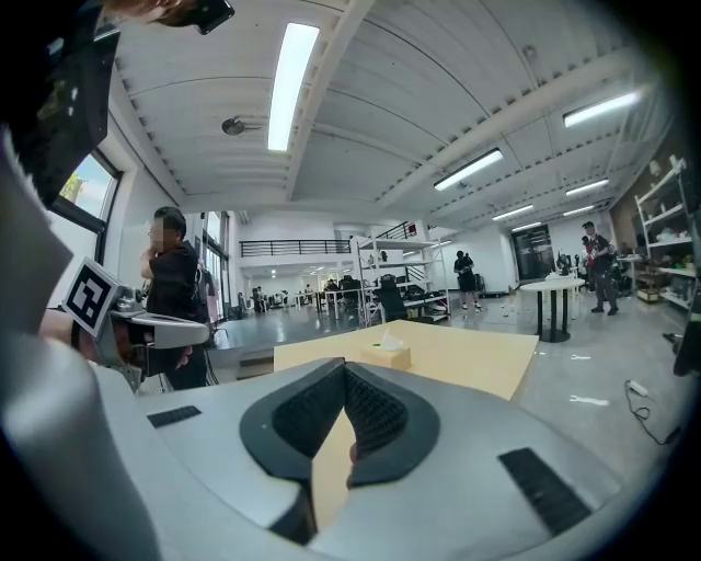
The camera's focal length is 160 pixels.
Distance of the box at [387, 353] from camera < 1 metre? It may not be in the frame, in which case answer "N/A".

yes

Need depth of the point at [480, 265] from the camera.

4.49 metres

